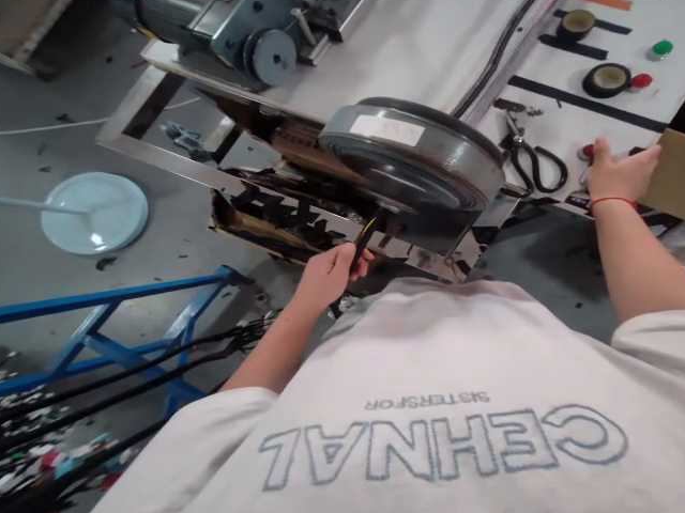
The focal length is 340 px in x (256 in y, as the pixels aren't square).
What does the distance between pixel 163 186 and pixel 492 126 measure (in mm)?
1524

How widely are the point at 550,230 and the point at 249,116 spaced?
1114 mm

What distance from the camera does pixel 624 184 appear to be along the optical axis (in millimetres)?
369

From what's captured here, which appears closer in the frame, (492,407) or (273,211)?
(492,407)

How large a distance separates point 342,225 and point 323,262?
0.123 metres

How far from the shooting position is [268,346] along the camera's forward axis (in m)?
0.403

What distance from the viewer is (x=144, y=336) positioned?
170.2 centimetres

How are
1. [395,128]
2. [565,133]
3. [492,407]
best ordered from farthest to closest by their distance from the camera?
[565,133] > [395,128] > [492,407]

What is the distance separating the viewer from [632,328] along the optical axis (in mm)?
279

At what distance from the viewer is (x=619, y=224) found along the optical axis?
0.346m

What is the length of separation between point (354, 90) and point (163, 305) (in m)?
1.612

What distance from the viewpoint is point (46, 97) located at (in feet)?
5.810

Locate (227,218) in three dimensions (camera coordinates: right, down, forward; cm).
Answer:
(-32.7, -15.2, 105.2)

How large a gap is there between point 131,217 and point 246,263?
59.5 centimetres

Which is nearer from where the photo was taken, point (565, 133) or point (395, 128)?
point (395, 128)

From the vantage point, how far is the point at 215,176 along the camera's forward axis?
0.589m

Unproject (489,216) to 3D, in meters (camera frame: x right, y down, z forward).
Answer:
(0.217, -0.077, 0.469)

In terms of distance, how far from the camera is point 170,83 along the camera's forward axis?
621 millimetres

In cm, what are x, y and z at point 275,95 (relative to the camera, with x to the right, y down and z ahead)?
(-10.4, -33.5, 53.4)

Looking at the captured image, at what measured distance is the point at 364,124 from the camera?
310mm

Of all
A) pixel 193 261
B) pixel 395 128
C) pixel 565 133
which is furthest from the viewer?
pixel 193 261

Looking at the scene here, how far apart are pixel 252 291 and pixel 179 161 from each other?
40.34 inches
